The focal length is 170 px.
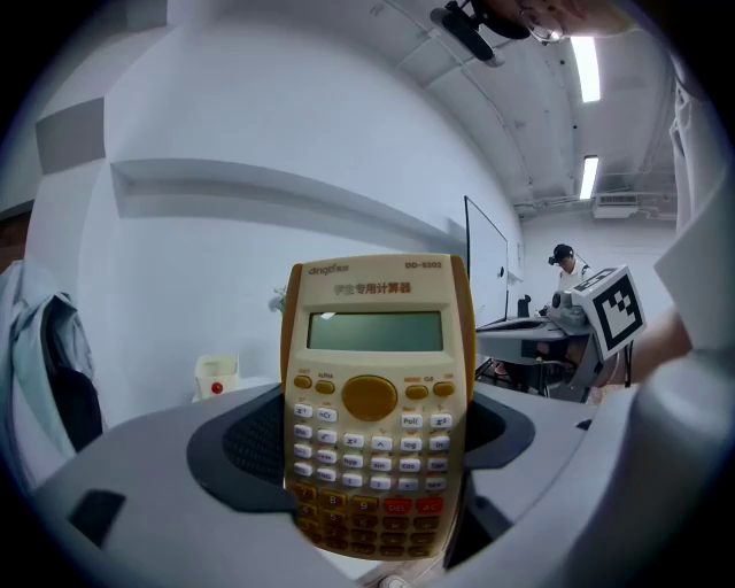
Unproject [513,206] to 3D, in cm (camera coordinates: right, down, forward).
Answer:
(325.4, -195.3, 293.1)

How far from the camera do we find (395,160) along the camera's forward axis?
0.82m

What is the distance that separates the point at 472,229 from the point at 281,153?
3.765 ft

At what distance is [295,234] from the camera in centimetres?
69.6

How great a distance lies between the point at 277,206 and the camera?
2.100ft

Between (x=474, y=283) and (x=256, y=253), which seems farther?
(x=474, y=283)

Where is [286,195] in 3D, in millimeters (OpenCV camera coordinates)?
(-355, -429, 658)

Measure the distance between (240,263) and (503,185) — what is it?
402.6cm

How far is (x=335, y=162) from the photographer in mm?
616

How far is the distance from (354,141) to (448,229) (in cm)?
82.9

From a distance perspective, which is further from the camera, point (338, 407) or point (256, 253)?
point (256, 253)

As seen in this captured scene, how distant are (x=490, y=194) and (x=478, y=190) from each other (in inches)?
22.02

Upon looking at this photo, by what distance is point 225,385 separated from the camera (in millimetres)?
349

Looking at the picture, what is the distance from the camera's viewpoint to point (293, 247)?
2.278 feet

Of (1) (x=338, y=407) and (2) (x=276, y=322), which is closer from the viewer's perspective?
(1) (x=338, y=407)

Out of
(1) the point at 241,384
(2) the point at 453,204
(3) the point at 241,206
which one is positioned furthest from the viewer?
(2) the point at 453,204

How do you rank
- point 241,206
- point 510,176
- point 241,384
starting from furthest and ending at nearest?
point 510,176 → point 241,206 → point 241,384

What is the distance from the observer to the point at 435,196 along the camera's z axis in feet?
3.42

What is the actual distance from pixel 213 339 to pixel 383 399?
751 mm

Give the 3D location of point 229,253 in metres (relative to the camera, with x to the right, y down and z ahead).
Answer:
(-0.523, -0.153, 0.543)

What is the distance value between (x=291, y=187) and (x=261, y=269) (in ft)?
1.17

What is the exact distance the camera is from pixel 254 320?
0.61 meters

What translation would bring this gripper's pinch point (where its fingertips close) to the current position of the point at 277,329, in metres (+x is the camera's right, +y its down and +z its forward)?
(-0.383, 0.094, 0.554)

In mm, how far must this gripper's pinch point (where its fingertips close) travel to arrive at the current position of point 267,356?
706

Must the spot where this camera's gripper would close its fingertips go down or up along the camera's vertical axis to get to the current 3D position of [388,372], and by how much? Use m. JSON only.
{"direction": "up", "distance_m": 0.024}

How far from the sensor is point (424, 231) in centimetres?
113.5

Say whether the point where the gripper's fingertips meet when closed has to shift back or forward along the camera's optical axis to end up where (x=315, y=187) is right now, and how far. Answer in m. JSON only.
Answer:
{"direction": "forward", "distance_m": 0.516}
